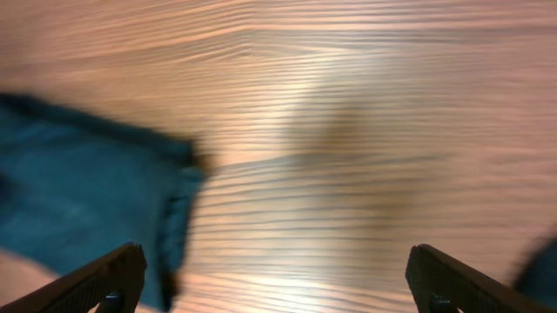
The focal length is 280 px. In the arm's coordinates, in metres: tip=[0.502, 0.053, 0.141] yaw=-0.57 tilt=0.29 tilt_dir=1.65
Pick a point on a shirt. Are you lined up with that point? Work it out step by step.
Shirt: pixel (87, 209)
Spot straight below the gripper: (308, 162)
Error right in the image ≈ -0.194 m
Error up in the image ≈ -0.045 m
Image right, in the arm's axes = (cos(yaw), sin(yaw)) = (cos(-0.57), sin(-0.57)) = (0.842, -0.540)
Image up, in the arm's axes = (-sin(yaw), cos(yaw)) = (0.540, 0.842)
Move = error right × image right + error up × image up = -0.194 × (0.842, -0.540) + (-0.045) × (0.540, 0.842) = (-0.188, 0.067) m
Target = tip + move = (0.502, 0.053) + (-0.188, 0.067) = (0.314, 0.120) m
Length of the move = √((-0.188)² + 0.067²) = 0.200 m
Lined up (within 0.02 m)? 0.200 ≥ 0.02, so no
